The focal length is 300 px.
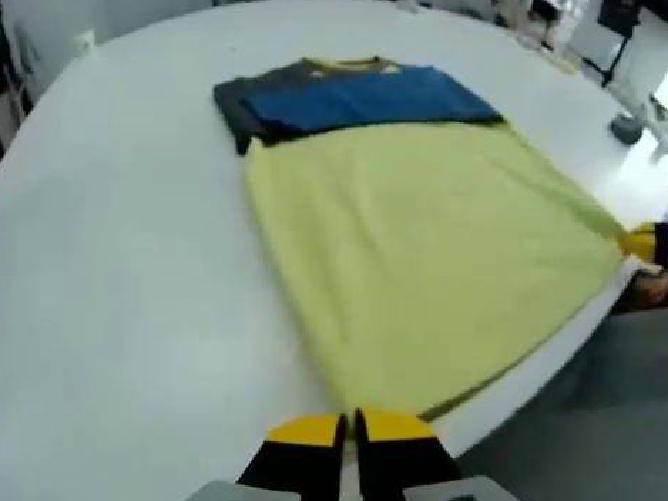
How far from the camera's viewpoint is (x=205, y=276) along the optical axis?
19.2 centimetres

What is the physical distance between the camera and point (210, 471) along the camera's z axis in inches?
4.93

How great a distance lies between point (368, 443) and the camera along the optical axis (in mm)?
78

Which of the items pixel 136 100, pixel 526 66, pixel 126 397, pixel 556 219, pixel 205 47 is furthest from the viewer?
pixel 526 66

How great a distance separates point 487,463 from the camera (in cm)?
13.5

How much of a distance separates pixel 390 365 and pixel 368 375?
1.4 cm

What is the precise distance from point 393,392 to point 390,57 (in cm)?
50.7

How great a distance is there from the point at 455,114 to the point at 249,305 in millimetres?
321

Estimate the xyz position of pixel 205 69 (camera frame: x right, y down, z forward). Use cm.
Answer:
(-19.7, -28.4, 37.5)

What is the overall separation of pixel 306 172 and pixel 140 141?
0.666 ft

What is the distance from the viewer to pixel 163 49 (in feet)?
1.491

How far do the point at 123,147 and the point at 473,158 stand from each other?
0.386 meters

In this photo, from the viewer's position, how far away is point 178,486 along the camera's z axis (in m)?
0.117

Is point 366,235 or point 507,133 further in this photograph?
point 507,133

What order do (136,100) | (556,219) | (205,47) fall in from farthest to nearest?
(205,47)
(136,100)
(556,219)

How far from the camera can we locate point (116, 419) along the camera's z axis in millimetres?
131

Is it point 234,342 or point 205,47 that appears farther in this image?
point 205,47

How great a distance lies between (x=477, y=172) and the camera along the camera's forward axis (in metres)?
0.277

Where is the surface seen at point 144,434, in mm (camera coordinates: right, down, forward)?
(-117, 108, 130)

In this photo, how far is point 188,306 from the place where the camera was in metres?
0.179

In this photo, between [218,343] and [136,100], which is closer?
[218,343]

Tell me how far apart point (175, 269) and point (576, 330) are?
1.061 ft

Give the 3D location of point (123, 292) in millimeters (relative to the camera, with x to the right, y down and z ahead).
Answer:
(-153, 27, 179)
